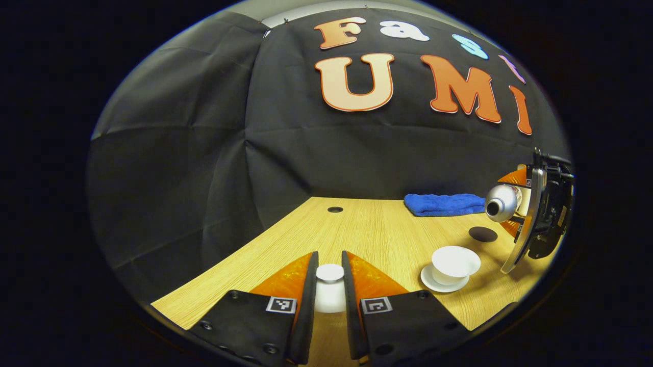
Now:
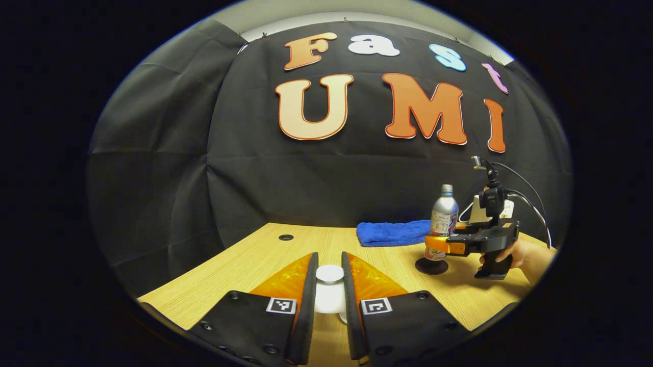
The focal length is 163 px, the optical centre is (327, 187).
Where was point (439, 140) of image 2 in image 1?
[478, 117]
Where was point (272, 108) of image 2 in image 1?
[313, 83]
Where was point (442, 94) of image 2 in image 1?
[475, 77]
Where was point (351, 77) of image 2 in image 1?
[391, 56]
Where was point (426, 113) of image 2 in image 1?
[465, 92]
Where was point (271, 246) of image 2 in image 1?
[322, 218]
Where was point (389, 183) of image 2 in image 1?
[435, 156]
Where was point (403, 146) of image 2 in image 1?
[447, 120]
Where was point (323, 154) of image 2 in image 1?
[370, 125]
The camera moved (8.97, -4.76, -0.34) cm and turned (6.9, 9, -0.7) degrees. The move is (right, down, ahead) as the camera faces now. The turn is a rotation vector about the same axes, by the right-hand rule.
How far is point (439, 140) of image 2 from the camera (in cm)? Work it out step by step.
In image 1: (478, 117)
Lens distortion: too large to triangulate
Depth ~ 47.4 cm
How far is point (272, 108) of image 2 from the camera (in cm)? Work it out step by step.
In image 1: (313, 83)
Lens distortion: too large to triangulate
Depth ~ 55.2 cm
